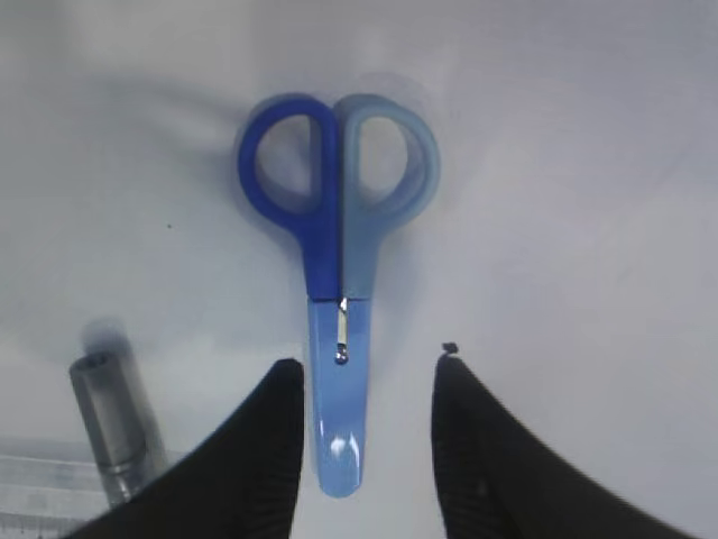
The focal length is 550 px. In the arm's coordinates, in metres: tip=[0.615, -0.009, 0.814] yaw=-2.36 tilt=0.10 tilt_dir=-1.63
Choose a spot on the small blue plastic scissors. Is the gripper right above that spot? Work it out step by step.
Small blue plastic scissors: pixel (337, 281)
Spot straight below the gripper: (357, 317)
Offset right in the picture ≈ -0.006 m
Offset up in the picture ≈ 0.012 m
Picture right, in the arm's axes = (cos(yaw), sin(yaw)) = (cos(-2.36), sin(-2.36)) = (-0.710, -0.704)
Picture up, in the arm's axes = (-sin(yaw), cos(yaw)) = (0.704, -0.710)
Move = offset right × picture right + offset up × picture up = -0.006 × (-0.710, -0.704) + 0.012 × (0.704, -0.710) = (0.013, -0.004) m
New position = tip + move = (0.615, -0.009) + (0.013, -0.004) = (0.628, -0.013) m
Length of the move = √(0.013² + (-0.004)²) = 0.014 m
Lined up (within 0.02 m)? 0.014 < 0.02, so yes
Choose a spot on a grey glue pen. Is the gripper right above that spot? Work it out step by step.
Grey glue pen: pixel (110, 421)
Spot straight below the gripper: (357, 317)
Offset right in the picture ≈ -0.069 m
Offset up in the picture ≈ -0.026 m
Picture right, in the arm's axes = (cos(yaw), sin(yaw)) = (cos(-2.36), sin(-2.36)) = (-0.710, -0.704)
Picture up, in the arm's axes = (-sin(yaw), cos(yaw)) = (0.704, -0.710)
Move = offset right × picture right + offset up × picture up = -0.069 × (-0.710, -0.704) + (-0.026) × (0.704, -0.710) = (0.031, 0.067) m
New position = tip + move = (0.615, -0.009) + (0.031, 0.067) = (0.646, 0.058) m
Length of the move = √(0.031² + 0.067²) = 0.074 m
Lined up (within 0.02 m)? 0.074 ≥ 0.02, so no
